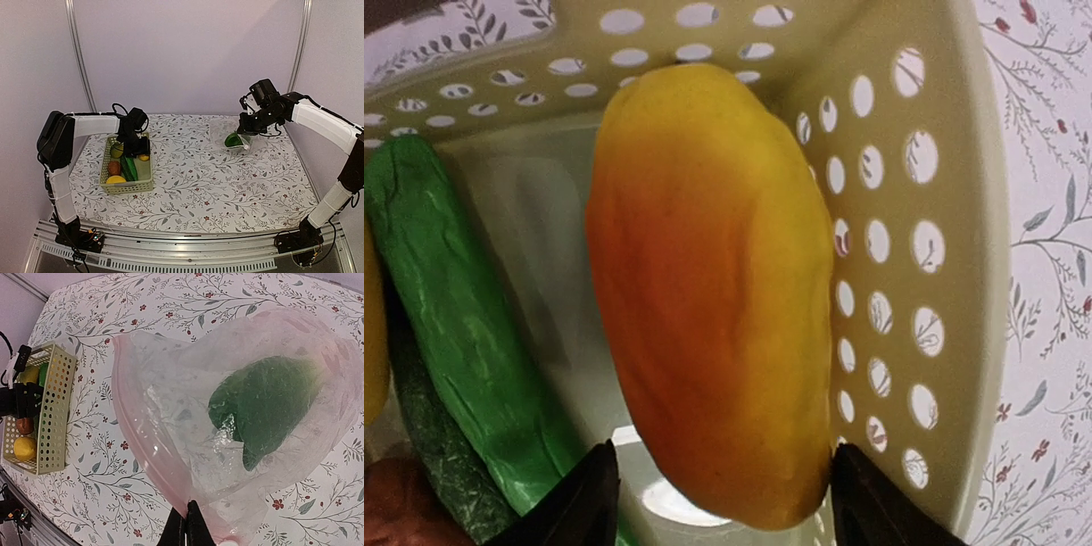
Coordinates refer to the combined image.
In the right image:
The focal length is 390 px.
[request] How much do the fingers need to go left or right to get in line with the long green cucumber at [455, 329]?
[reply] Left by 76 mm
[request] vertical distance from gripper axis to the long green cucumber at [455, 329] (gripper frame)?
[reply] Up by 33 mm
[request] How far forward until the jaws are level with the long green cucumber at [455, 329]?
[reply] 11 mm
